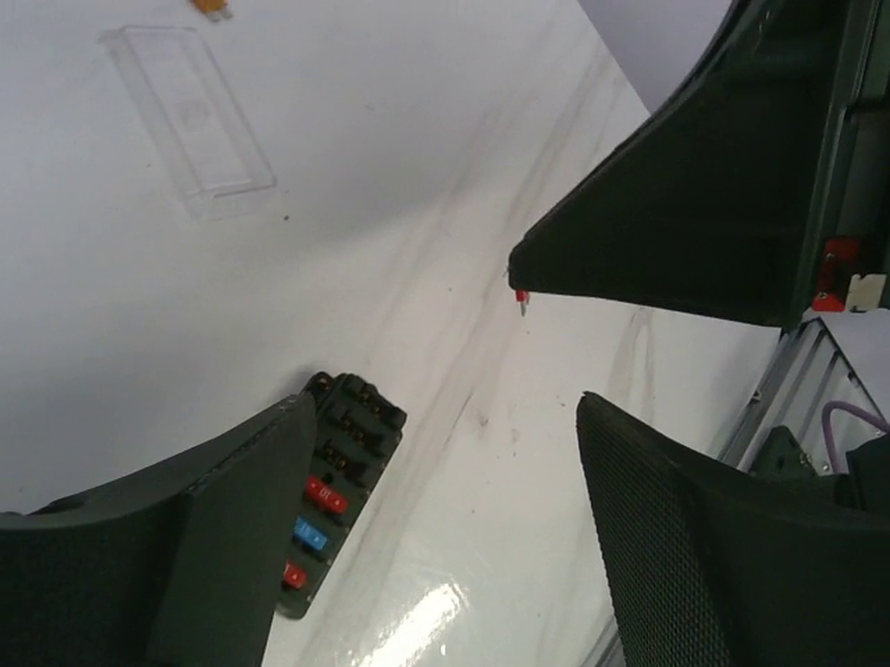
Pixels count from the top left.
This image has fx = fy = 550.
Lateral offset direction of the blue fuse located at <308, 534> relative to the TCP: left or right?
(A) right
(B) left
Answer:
B
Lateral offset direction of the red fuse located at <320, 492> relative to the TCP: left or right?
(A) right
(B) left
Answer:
B
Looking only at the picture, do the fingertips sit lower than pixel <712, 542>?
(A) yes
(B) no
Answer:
B
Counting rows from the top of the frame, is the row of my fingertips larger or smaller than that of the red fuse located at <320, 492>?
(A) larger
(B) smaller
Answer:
B
